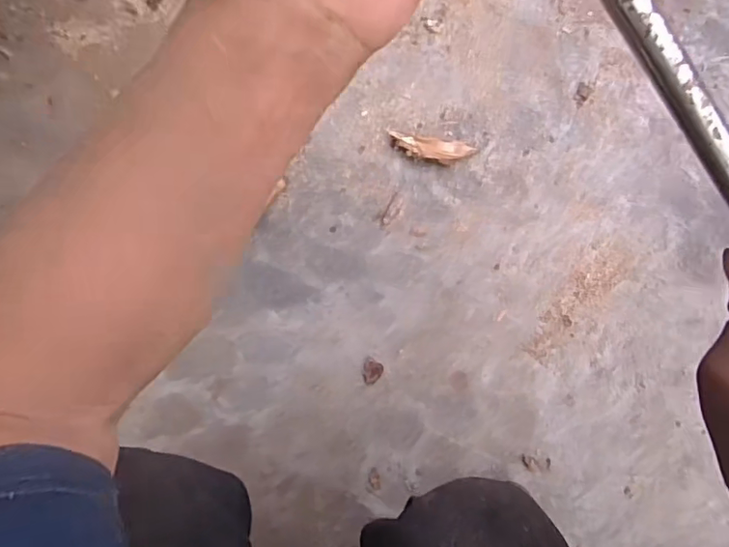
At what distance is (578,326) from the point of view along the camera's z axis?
747 mm

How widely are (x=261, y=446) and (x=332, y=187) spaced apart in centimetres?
36.3

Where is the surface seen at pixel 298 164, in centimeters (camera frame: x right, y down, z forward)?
(-8.7, -14.9, 79.3)

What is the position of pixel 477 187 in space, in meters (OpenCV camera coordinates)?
(0.164, -0.123, 0.786)

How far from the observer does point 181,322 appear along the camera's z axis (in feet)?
0.898

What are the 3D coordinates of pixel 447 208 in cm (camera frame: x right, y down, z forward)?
(12.0, -9.1, 78.0)

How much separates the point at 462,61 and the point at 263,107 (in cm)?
67.1

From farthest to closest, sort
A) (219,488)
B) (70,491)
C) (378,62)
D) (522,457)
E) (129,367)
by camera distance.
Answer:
(378,62), (522,457), (219,488), (129,367), (70,491)

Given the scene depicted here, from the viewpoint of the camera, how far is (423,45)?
32.29 inches

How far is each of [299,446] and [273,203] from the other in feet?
1.092

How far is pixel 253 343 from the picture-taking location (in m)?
0.756

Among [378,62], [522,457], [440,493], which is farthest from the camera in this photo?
[378,62]

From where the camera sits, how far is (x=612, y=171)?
778 mm

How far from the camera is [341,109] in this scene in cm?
81.4

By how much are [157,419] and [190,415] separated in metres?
0.042

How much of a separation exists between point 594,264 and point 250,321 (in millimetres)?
488

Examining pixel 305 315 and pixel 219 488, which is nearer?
pixel 219 488

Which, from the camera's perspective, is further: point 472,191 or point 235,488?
point 472,191

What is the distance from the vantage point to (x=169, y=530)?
1.234 ft

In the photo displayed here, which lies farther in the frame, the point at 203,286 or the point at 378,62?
the point at 378,62

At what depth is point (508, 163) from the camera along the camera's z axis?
0.786 m

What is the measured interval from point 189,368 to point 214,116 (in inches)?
23.61

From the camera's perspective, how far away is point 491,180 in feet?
2.581
